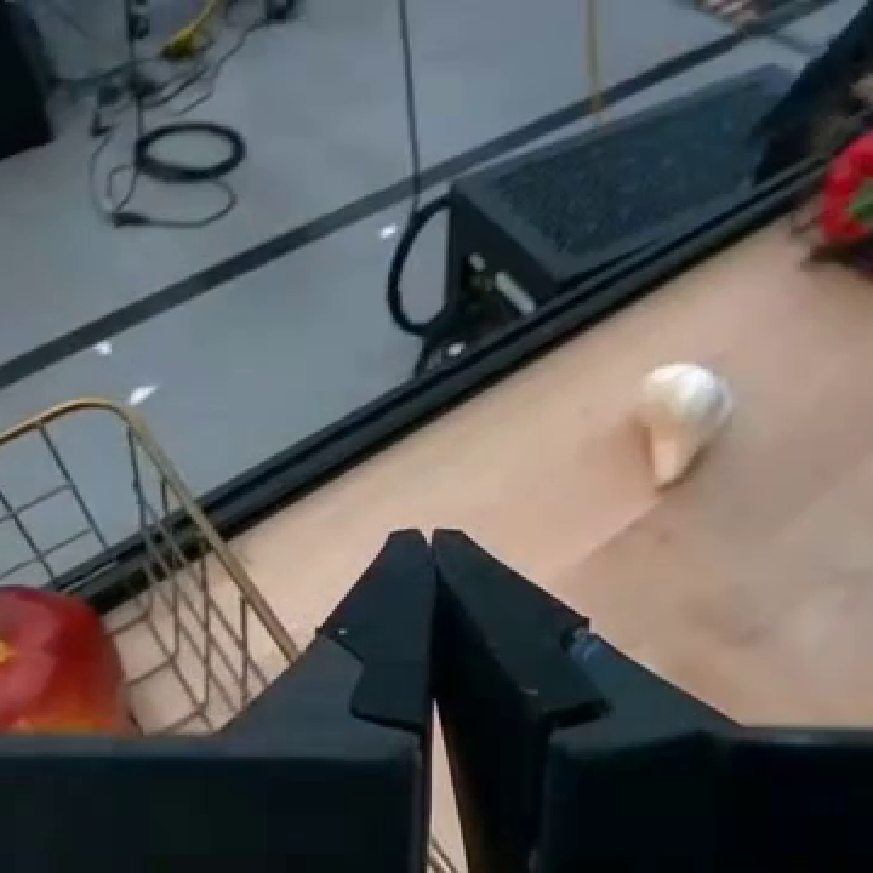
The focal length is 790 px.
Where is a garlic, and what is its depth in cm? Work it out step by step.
Position in the image: (687, 396)
Opposite edges: (648, 447), (708, 371)
Span in the image = √((708 − 648)² + (447 − 371)²) = 97 px
True span ≈ 5.2 cm
Depth = focal length × true span ÷ span in the image = 790 × 5.2 ÷ 97 = 42.4 cm
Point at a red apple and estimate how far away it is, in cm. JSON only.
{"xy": [18, 668], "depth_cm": 27.8}
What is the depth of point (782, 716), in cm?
33.6
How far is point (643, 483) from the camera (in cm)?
41.4
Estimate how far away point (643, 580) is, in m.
0.38
